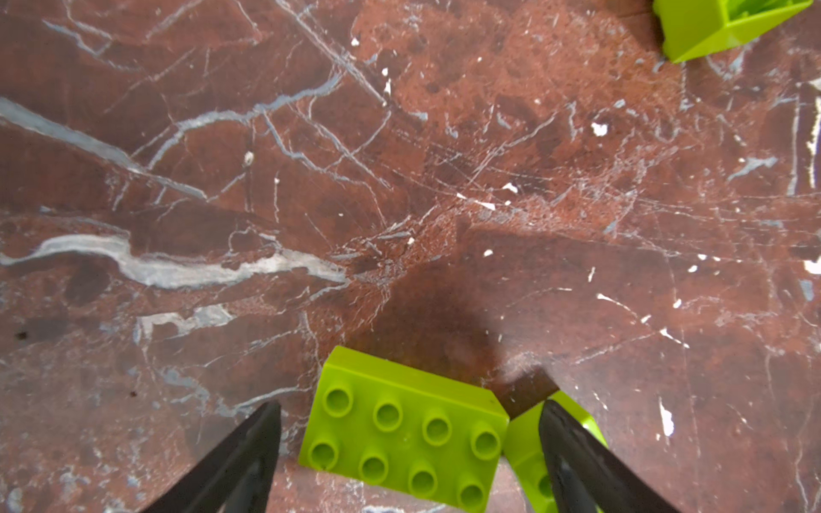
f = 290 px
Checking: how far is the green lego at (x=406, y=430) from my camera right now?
The green lego at (x=406, y=430) has a depth from the camera of 92 mm.

